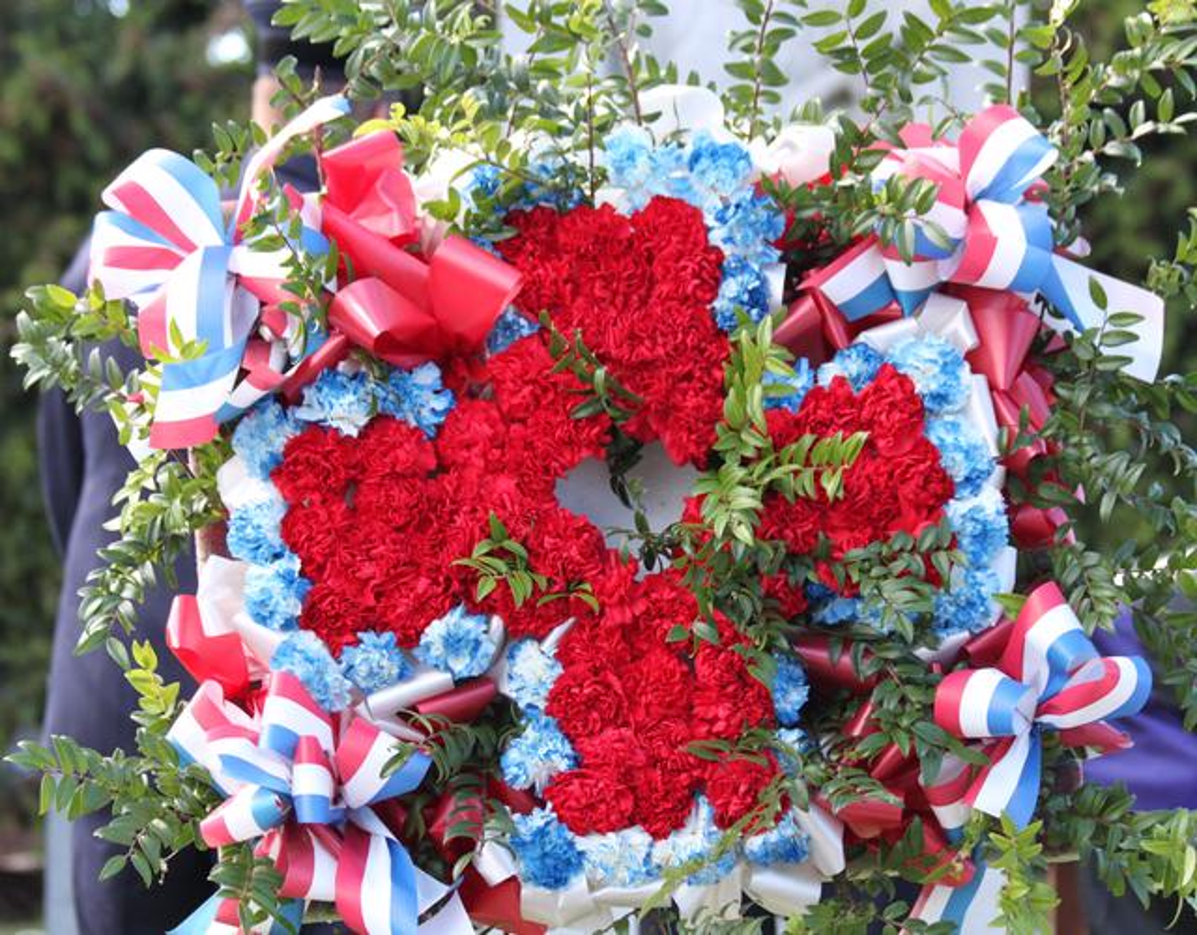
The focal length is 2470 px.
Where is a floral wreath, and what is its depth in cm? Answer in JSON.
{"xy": [519, 610], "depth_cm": 165.5}
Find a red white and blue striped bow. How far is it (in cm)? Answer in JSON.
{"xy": [201, 283], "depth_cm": 165.7}
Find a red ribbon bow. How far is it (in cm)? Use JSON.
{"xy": [395, 273], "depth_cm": 167.1}
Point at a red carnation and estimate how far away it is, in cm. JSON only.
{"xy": [590, 801], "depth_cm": 161.8}
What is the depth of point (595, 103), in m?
1.73
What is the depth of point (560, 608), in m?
1.66
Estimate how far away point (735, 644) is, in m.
1.62
